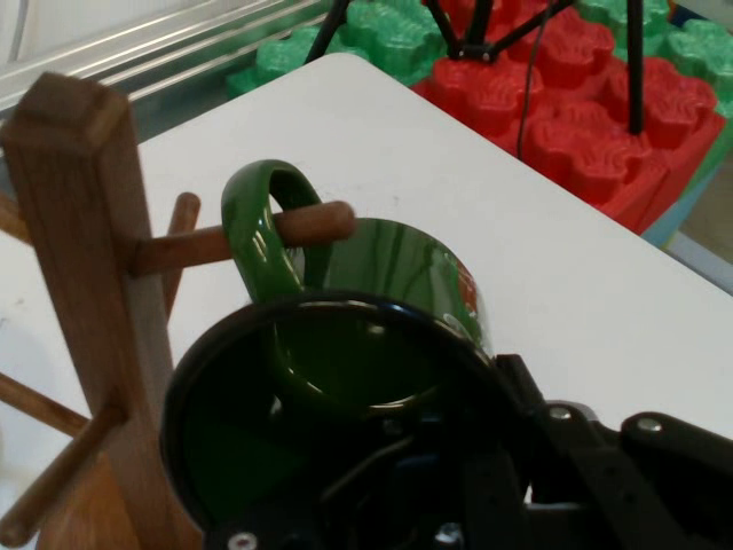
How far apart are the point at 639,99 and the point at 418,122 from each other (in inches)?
10.47

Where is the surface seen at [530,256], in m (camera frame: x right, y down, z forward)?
(0.138, -0.015, 0.586)

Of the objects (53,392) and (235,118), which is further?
(235,118)

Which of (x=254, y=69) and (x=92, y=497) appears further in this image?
(x=254, y=69)

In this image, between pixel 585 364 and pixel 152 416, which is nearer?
pixel 152 416

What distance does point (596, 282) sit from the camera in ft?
1.881

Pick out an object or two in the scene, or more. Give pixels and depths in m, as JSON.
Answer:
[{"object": "mug", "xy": [378, 309], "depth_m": 0.145}, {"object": "peg", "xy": [204, 246], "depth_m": 0.177}, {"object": "rack", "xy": [81, 275], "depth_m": 0.180}]

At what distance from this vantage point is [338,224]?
0.162 metres

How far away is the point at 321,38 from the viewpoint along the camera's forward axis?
0.762 metres

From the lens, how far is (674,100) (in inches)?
33.93

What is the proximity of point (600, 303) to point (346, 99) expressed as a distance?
322mm

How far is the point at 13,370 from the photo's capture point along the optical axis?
1.534 feet

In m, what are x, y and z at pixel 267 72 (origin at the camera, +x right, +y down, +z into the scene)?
(-0.119, -0.240, 0.827)

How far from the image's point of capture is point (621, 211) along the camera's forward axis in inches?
30.88

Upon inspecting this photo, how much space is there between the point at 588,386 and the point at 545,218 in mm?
172

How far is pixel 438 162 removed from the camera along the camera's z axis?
65.1 cm

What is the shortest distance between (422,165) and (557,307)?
0.188 metres

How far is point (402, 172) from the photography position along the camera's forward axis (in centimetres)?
63.7
